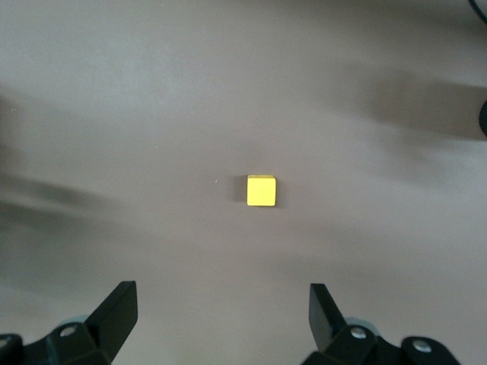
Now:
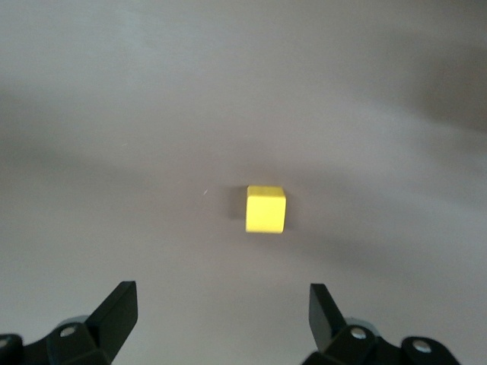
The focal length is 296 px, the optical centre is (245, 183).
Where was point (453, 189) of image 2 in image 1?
[404, 174]
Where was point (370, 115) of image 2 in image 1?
[336, 120]
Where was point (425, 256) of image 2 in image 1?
[389, 229]
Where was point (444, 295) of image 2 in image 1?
[407, 262]
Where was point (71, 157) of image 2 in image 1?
[117, 156]
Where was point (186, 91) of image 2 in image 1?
[202, 106]
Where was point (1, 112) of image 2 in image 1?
[69, 124]
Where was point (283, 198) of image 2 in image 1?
[273, 179]
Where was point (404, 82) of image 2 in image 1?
[358, 96]
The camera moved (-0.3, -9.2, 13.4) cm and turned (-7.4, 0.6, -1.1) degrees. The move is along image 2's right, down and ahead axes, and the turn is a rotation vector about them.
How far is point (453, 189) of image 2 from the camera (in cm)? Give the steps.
In image 1: (404, 174)
Lens distortion: small
Corrected for the turn = (404, 174) rotated by (7.4, -0.6, 1.1) degrees = (402, 139)
Parallax in x = 402 - 453 = -51 px
Pixels from centre = 402 - 245 = 157 px
Depth = (focal length * move right - pixels from centre * move ahead) / parallax = (296 * (-0.3) - 157 * 13.4) / (-51) = (-88.8 - 2103.8) / (-51) = -2192.6 / (-51) = 43.0 cm
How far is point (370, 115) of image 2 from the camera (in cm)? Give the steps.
In image 1: (336, 120)
Lens distortion: small
Corrected for the turn = (336, 120) rotated by (7.4, -0.6, 1.1) degrees = (337, 81)
Parallax in y = 81 - 115 = -34 px
Pixels from centre = 81 - 183 = -102 px
Depth = (focal length * move down - pixels from centre * move ahead) / parallax = (296 * (-9.2) - (-102) * 13.4) / (-34) = (-2723.2 - (-1366.8)) / (-34) = -1356.4 / (-34) = 39.9 cm
